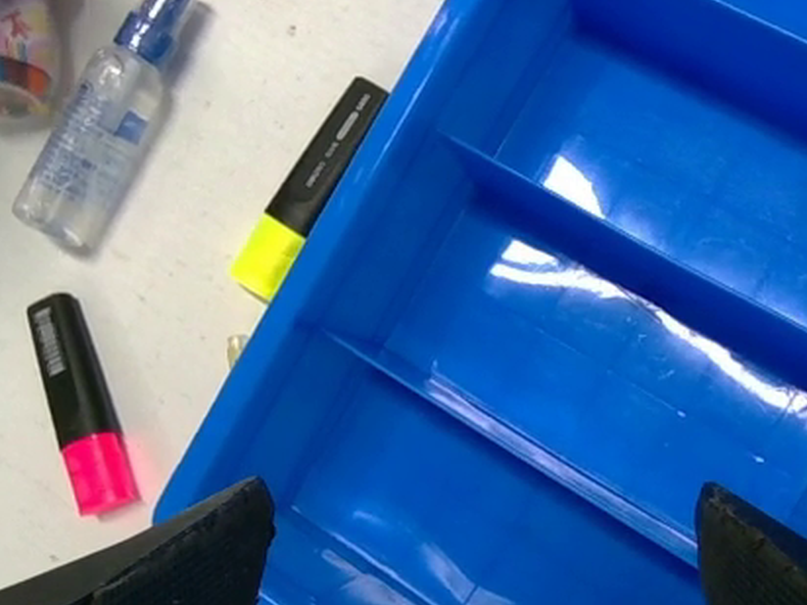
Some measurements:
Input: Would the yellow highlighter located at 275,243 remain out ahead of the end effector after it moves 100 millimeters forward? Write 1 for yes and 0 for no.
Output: 1
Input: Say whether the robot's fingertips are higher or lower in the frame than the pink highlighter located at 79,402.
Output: lower
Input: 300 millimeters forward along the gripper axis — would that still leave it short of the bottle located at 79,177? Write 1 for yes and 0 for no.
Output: 0
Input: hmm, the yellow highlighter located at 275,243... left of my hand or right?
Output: left
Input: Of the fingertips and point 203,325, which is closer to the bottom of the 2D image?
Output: the fingertips
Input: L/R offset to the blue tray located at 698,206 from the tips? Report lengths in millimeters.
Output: 80 millimeters right
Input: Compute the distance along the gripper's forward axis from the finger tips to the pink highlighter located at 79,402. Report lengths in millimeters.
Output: 143 millimeters
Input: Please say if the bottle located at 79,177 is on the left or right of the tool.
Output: left
